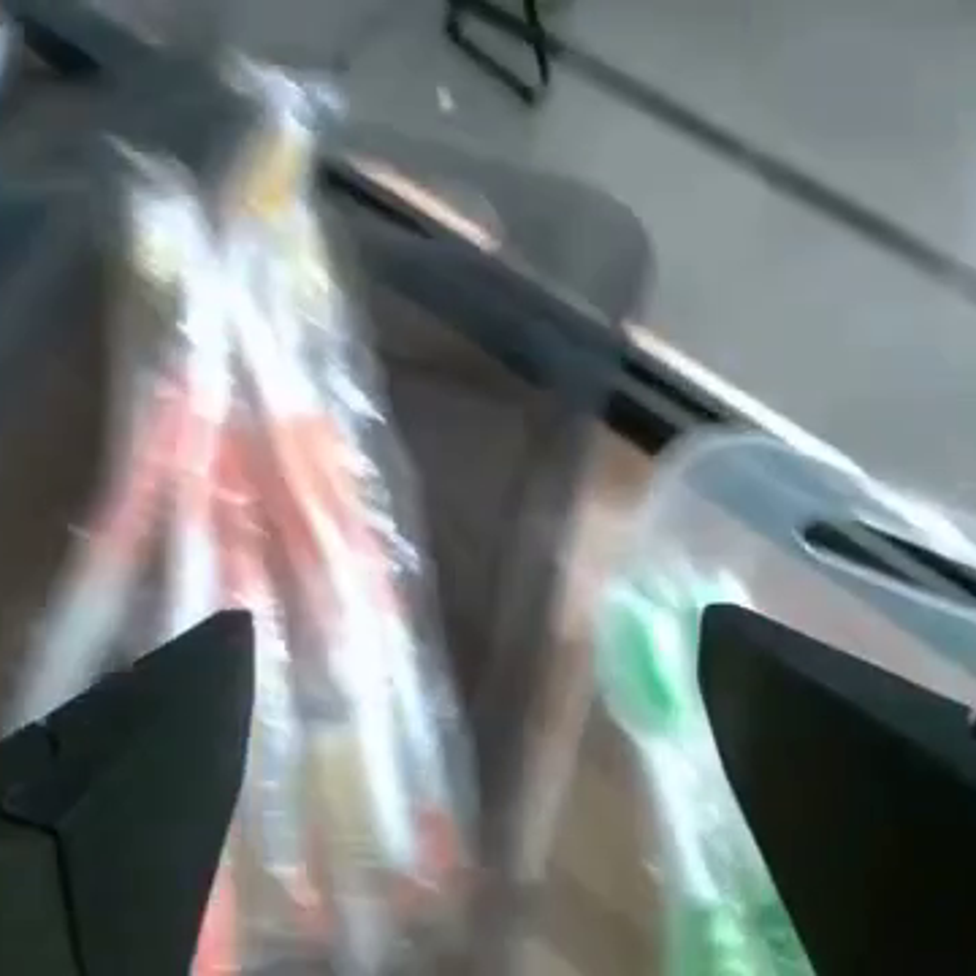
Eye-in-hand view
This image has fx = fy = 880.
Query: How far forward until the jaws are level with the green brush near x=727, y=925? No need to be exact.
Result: 5 centimetres
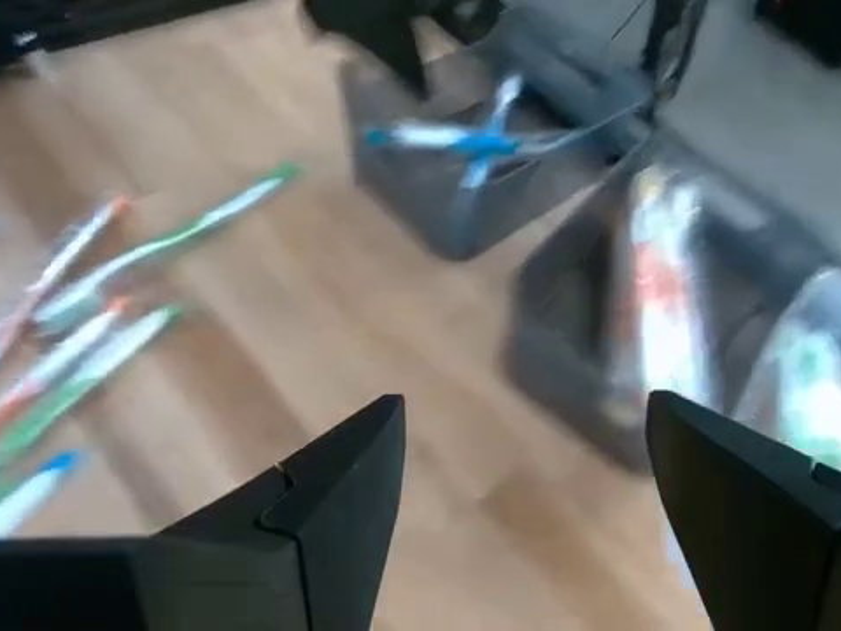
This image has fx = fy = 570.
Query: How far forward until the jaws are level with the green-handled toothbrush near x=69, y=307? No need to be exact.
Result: 21 centimetres
